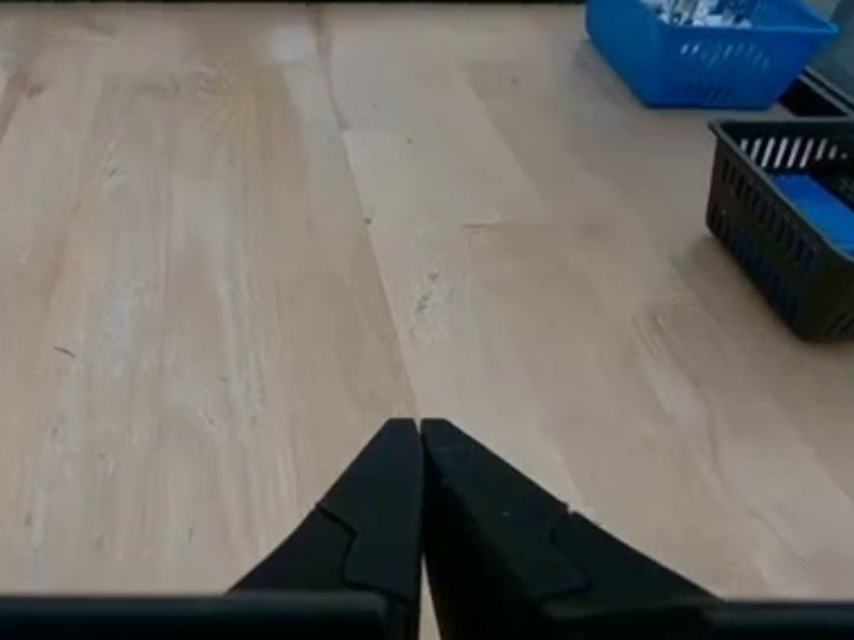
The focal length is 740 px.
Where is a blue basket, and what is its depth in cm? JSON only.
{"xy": [704, 68], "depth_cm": 45.5}
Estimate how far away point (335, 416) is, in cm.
26.9
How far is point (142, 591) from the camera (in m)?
0.216
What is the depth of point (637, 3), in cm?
46.2
